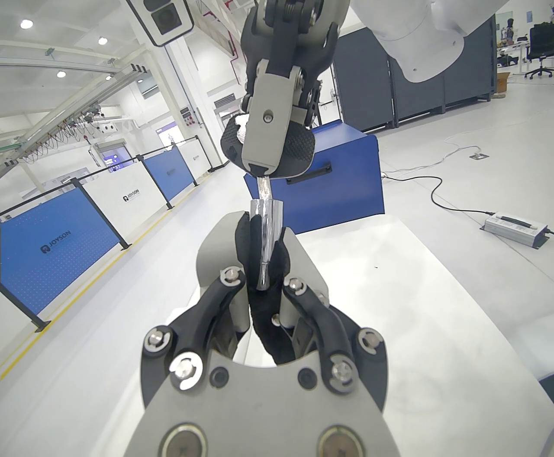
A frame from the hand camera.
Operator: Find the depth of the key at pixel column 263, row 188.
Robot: The key at pixel column 263, row 188 sits about 12.3 cm away.
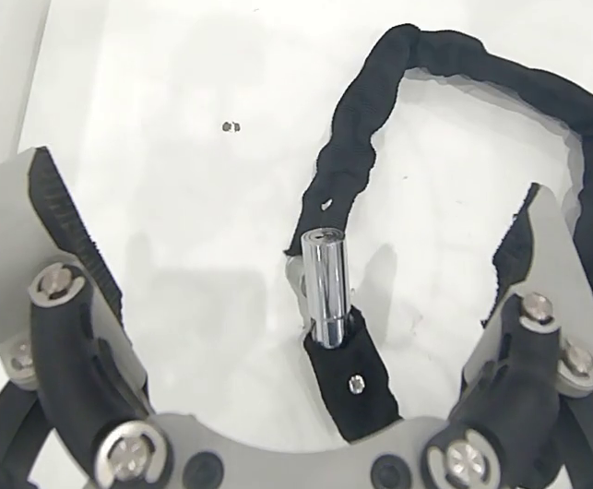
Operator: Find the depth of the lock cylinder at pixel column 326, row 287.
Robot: The lock cylinder at pixel column 326, row 287 sits about 18.8 cm away.
